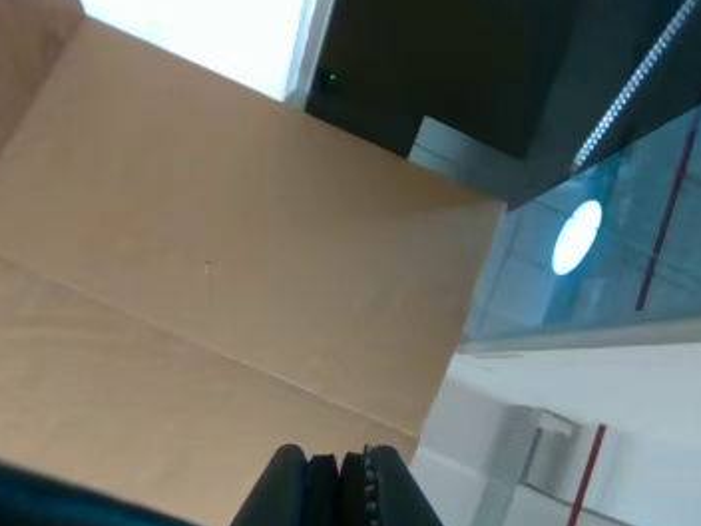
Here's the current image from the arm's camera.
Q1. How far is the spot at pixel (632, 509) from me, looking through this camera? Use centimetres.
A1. That's 275.8 cm.

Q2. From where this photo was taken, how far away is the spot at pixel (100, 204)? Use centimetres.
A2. 99.1 cm or so.

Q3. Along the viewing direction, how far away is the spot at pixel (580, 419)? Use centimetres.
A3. Depth: 275.0 cm.

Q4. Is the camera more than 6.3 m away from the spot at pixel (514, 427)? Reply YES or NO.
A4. NO

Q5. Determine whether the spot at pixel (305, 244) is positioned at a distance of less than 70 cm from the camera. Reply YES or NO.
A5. NO

